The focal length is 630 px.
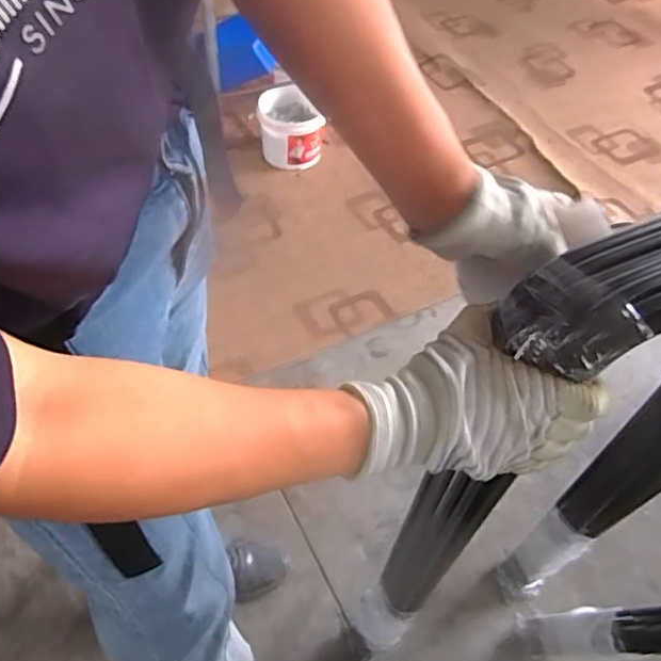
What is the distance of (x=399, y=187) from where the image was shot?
0.378 meters

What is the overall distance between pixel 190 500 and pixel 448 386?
15.3 centimetres

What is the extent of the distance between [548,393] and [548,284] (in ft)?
0.210

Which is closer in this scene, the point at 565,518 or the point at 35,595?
the point at 565,518

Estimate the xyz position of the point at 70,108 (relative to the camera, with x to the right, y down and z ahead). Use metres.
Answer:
(-0.090, -0.077, 0.216)

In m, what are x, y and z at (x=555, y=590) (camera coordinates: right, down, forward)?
(0.392, 0.452, 1.094)

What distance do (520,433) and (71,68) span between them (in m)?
0.282

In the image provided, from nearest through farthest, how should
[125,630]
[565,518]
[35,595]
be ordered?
[125,630] < [565,518] < [35,595]

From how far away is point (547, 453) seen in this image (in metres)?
0.383

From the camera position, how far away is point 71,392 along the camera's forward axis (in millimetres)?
258

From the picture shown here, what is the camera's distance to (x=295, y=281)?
4.865 ft

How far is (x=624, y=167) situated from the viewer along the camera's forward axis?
183.9 centimetres

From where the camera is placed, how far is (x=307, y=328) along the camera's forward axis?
1.426 m

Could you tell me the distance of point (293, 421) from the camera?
31.1cm

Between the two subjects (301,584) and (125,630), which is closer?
(125,630)

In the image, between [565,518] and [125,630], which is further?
[565,518]

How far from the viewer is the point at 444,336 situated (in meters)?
0.376

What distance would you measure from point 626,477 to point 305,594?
0.562 meters

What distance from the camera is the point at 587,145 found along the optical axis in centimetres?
187.2

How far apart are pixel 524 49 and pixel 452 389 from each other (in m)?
2.230

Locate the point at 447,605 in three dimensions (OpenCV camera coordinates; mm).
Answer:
(200, 472, 1077)

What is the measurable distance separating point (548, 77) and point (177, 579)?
2.087 metres

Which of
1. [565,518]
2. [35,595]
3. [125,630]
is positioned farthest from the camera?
[35,595]
